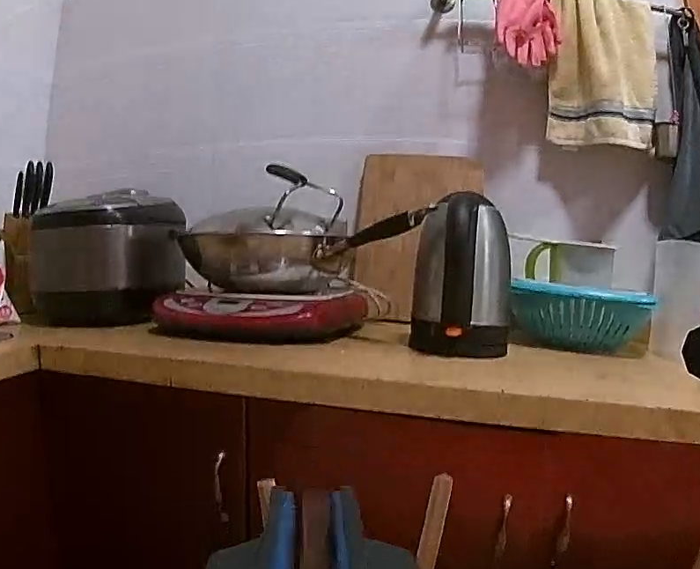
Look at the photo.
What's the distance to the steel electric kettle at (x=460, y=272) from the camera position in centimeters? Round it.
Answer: 73 cm
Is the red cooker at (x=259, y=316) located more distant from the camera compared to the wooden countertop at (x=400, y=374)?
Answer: yes
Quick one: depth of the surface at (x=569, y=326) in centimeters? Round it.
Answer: 85 cm
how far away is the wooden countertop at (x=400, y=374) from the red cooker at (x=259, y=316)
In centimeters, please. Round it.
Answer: 24 cm
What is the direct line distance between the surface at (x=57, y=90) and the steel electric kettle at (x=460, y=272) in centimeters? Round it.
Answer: 134 cm
